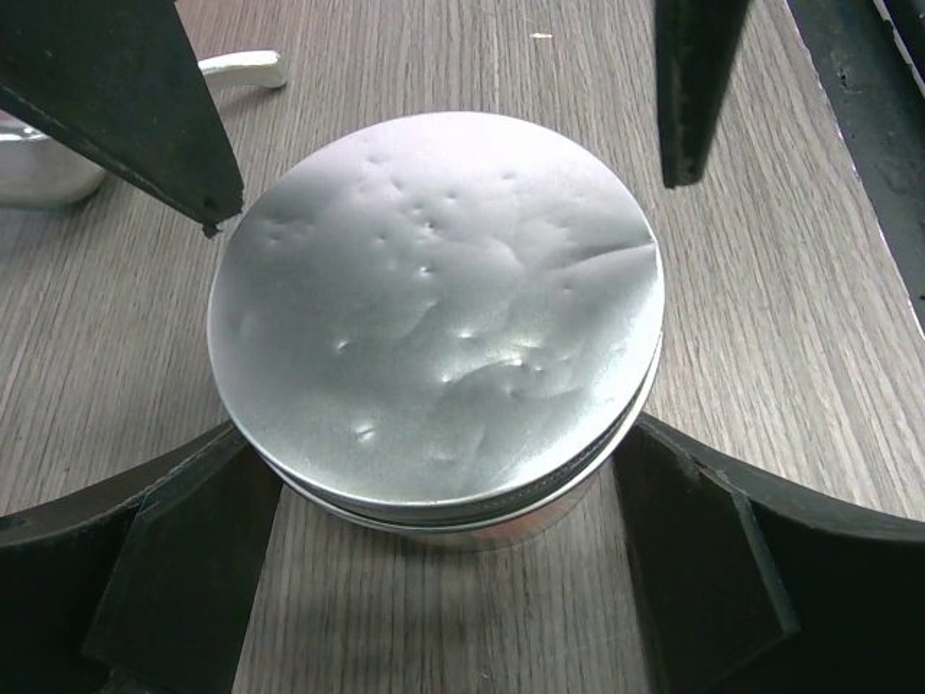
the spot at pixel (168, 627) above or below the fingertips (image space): below
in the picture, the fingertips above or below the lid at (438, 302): below
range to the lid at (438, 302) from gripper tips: 0.059 m
